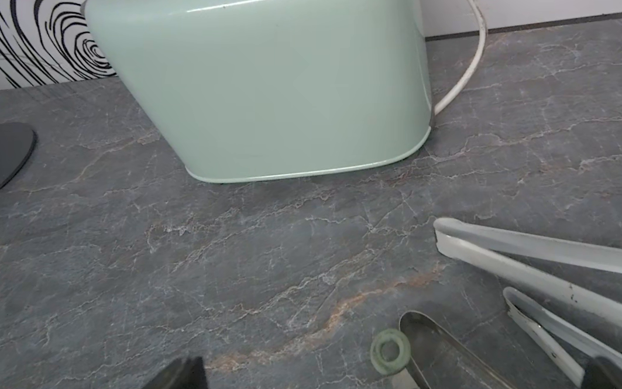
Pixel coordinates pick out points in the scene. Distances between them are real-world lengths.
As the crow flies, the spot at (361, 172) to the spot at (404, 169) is 3.8cm.
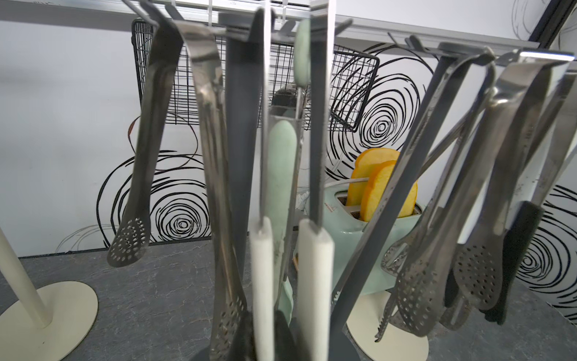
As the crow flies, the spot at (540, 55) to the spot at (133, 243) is 27.1cm.
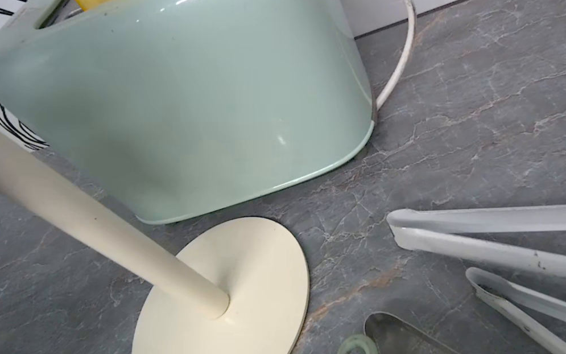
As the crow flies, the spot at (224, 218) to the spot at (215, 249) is 3.3cm.
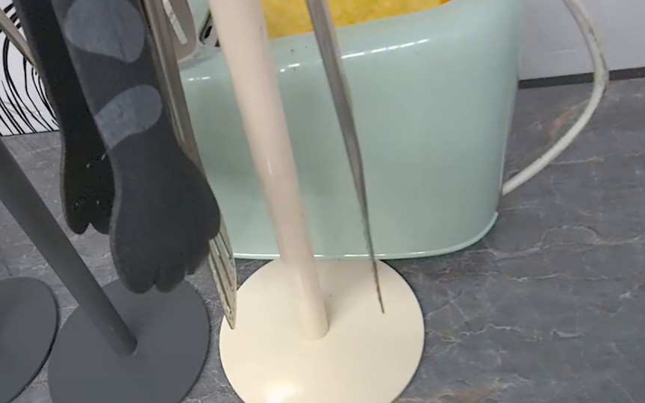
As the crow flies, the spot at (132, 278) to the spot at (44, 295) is 32.6cm.
